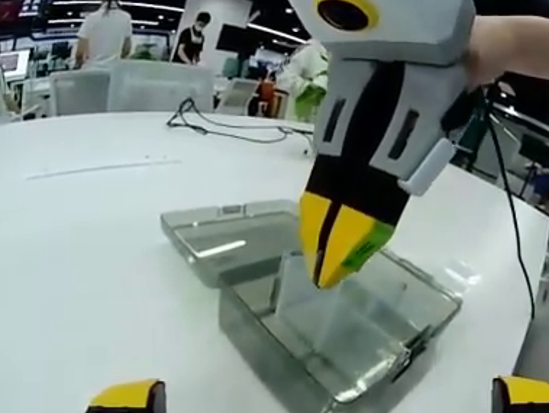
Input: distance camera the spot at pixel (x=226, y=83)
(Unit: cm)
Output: I'd estimate 309.1 cm.
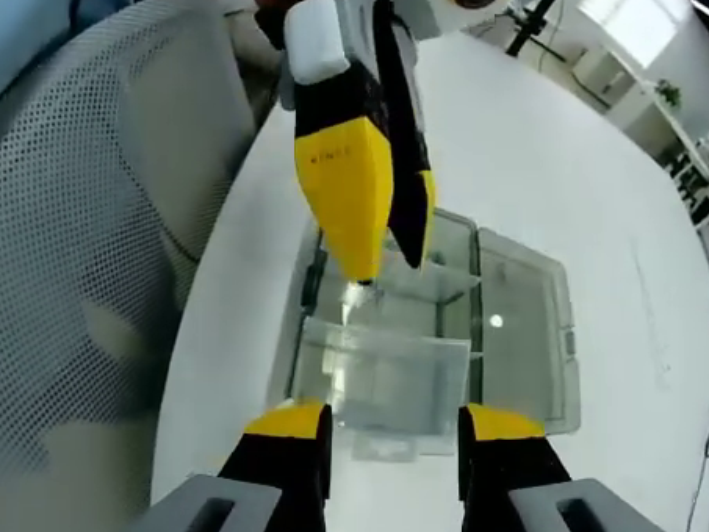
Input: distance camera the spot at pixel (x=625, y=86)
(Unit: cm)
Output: I'd estimate 279.5 cm.
